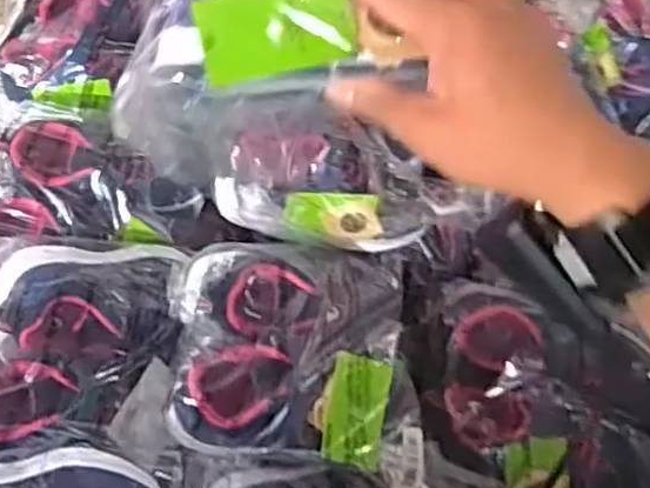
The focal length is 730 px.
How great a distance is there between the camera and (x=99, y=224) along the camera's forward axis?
0.616 metres

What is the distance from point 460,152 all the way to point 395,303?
14.06 inches

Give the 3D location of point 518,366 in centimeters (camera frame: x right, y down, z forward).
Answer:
(16.0, 10.1, 72.8)

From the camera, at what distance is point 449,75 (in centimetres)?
35.8

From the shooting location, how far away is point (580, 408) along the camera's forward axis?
71.8 centimetres

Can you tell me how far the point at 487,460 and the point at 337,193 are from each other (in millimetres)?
250

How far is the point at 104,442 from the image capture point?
22.42 inches

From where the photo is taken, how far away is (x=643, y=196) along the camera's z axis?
34.9cm

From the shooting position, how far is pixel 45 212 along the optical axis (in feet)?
1.955

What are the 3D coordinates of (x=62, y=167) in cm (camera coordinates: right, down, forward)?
(-23.4, -6.6, 62.1)

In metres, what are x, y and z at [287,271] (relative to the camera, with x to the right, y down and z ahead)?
(-0.035, 0.020, 0.620)

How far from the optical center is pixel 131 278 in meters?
0.614

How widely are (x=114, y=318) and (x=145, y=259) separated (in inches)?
2.53

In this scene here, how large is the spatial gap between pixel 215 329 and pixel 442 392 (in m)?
0.226

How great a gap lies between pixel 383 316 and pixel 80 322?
0.867ft

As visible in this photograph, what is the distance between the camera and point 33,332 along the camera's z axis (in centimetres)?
54.4

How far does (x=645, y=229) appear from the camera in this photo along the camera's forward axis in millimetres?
349
